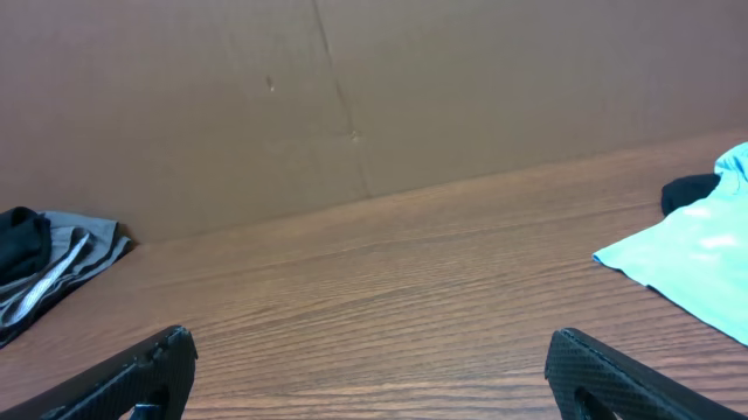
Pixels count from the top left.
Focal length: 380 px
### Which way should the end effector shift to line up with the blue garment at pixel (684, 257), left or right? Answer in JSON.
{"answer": "right"}

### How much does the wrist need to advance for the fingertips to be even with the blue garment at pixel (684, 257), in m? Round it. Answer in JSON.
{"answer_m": 0.22}

